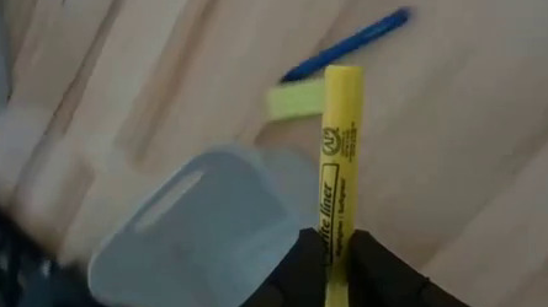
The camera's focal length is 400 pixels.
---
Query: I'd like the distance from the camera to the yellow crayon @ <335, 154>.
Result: 3.6 inches.
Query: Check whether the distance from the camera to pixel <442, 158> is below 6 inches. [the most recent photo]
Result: No.
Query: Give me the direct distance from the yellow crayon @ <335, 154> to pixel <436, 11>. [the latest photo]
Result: 6.8 inches.
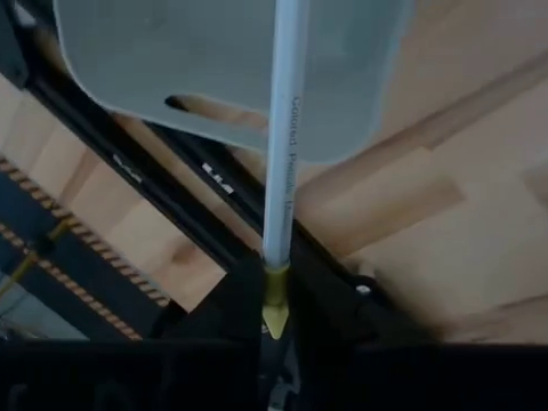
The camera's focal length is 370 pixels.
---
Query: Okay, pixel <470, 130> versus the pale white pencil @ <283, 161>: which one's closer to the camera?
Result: The pale white pencil @ <283, 161>.
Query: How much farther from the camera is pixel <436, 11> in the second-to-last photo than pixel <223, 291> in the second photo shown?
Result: 5.8 inches.
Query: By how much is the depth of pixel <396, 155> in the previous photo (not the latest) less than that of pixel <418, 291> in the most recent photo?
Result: 1.9 inches.
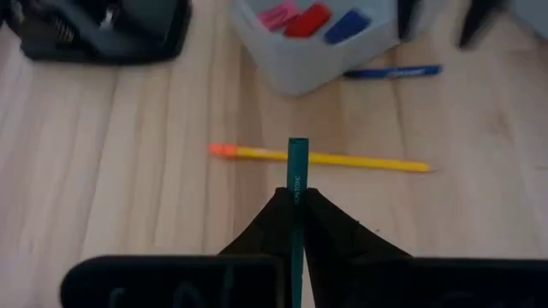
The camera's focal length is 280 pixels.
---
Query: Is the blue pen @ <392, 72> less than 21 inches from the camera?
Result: Yes.
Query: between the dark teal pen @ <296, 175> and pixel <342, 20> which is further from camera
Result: Pixel <342, 20>.
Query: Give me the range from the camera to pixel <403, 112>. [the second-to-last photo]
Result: 8.5 inches.
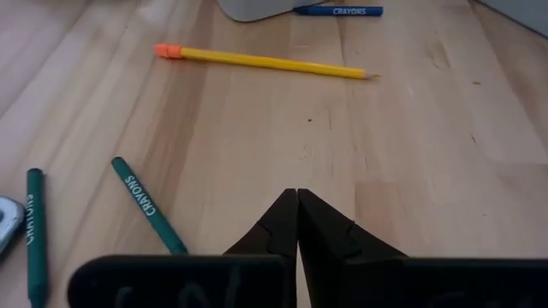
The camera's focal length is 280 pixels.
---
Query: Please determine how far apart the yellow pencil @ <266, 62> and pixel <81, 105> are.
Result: 5.8 inches.
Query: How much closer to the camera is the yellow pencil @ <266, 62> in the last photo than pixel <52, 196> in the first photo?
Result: 5.3 inches.
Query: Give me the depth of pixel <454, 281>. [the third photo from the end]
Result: 10.9 inches.
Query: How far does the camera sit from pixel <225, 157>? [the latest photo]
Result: 7.3 inches.
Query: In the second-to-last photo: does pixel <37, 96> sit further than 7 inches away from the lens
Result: Yes.
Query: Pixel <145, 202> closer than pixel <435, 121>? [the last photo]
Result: Yes.
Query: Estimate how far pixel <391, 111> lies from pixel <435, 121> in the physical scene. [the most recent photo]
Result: 1.3 inches.
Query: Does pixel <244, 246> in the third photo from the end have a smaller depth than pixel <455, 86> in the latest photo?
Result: No.
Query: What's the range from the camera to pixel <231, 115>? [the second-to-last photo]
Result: 9.4 inches.
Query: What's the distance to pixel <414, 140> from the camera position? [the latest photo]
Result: 7.6 inches.
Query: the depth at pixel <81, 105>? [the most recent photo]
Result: 8.3 inches.
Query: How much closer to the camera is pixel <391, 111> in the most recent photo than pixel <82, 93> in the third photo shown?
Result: 1.6 inches.
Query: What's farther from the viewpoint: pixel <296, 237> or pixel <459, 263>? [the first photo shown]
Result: Pixel <296, 237>.
